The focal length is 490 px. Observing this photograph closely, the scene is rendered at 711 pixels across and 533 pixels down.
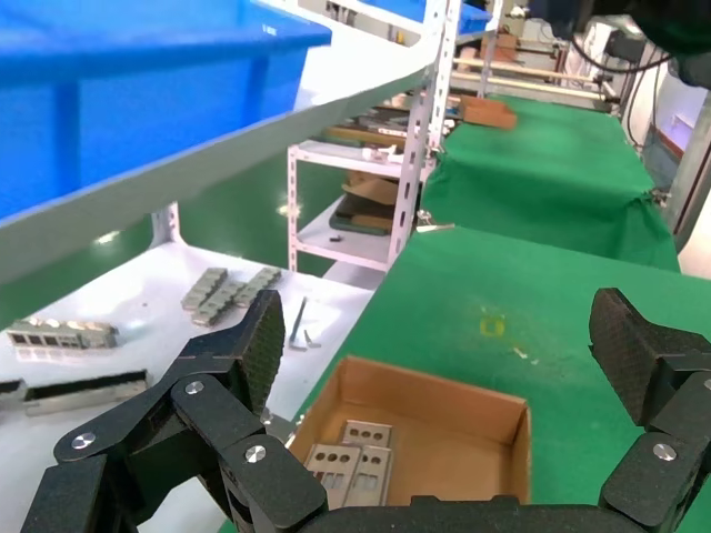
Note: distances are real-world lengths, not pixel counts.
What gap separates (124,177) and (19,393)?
0.529 metres

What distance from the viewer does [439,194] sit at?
51.47 inches

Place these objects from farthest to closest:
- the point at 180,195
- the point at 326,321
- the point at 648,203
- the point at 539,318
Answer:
the point at 648,203, the point at 326,321, the point at 539,318, the point at 180,195

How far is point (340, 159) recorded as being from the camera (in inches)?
60.19

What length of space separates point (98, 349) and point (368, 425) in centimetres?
44.1

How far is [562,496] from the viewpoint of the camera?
1.300 feet

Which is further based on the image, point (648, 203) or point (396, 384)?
point (648, 203)

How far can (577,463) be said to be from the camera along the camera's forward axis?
1.400 ft

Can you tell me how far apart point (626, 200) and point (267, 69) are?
3.838ft

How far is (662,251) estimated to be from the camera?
3.794 feet

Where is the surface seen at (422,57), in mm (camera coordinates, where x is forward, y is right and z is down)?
(648, 92, -283)

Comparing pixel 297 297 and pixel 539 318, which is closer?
pixel 539 318

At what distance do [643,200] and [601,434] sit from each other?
93.9cm

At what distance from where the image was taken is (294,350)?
2.361ft

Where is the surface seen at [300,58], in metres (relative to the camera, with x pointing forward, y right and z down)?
(0.311, -0.034, -0.132)

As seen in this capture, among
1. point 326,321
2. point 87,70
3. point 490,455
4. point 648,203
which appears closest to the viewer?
point 87,70

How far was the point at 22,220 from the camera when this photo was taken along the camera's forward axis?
169 mm

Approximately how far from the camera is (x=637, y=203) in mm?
1187

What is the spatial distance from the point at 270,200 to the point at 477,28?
61.78 inches

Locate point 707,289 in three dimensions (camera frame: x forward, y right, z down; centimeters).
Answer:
(72.5, 56.8, 3.7)

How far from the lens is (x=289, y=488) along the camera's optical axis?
0.081 m

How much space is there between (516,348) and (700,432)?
1.673 ft

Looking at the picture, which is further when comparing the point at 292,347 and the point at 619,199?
the point at 619,199
